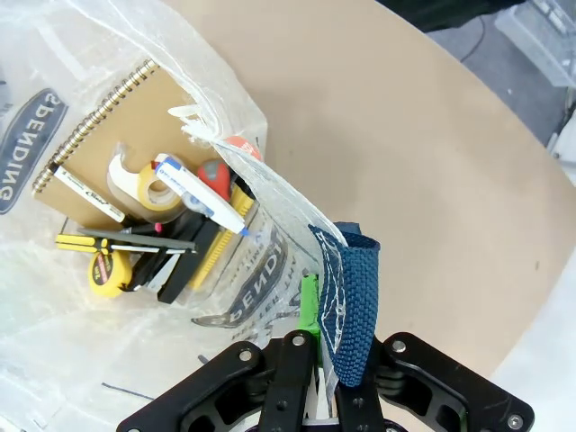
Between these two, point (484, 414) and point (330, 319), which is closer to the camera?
point (484, 414)

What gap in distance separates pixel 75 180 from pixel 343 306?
0.20 m

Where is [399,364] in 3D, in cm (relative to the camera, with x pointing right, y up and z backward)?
(3.5, -4.2, -8.9)

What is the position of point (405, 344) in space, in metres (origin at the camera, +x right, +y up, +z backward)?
(0.039, -0.038, -0.096)

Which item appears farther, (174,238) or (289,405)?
(174,238)

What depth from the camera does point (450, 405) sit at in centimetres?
7.4

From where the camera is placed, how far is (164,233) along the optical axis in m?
0.22

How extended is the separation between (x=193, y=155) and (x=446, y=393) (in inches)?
7.74

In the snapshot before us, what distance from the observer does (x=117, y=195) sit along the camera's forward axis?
8.38 inches

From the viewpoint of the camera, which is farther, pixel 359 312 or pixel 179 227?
pixel 179 227

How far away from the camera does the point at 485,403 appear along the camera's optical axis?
0.216ft

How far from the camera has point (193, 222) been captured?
0.721 ft

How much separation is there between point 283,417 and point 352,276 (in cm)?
4.5

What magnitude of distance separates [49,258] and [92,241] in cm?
6.8

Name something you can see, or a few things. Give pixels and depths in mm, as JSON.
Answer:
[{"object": "tape roll", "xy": [145, 184], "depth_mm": 207}]

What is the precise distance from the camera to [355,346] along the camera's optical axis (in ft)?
0.29

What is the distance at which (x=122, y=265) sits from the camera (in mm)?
213

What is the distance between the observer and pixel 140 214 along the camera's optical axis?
0.22 m
